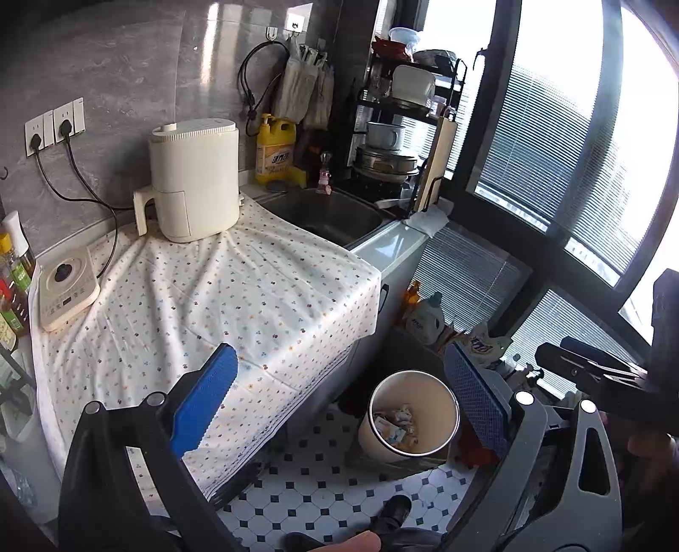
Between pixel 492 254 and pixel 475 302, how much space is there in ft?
0.766

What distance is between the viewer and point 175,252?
0.493 metres

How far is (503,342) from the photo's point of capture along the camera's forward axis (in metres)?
0.883

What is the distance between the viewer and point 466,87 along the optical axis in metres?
0.633

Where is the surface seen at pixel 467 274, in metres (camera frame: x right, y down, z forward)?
(0.522, 0.012, 0.972)

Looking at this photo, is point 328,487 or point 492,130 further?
point 328,487

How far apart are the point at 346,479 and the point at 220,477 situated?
800mm

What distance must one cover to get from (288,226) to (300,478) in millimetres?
1043

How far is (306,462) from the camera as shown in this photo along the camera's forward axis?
93.3 cm

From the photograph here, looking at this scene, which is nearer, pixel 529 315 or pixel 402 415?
pixel 402 415

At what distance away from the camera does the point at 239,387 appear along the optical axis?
315mm

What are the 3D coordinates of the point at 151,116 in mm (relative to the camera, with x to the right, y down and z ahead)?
(-477, -395, 447)

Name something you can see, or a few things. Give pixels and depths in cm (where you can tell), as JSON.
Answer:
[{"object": "tiled floor", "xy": [322, 497]}, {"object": "trash", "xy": [394, 424], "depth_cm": 69.3}, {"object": "dotted cloth", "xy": [212, 293], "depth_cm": 43.3}, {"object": "sink", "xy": [326, 214], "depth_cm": 89.5}]

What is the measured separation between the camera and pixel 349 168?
2.994 feet

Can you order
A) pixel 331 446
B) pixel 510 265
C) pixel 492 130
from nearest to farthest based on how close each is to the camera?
pixel 492 130 → pixel 510 265 → pixel 331 446

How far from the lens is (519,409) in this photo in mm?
61

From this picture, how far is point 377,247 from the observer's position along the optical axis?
2.096 ft

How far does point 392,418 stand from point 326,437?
521mm
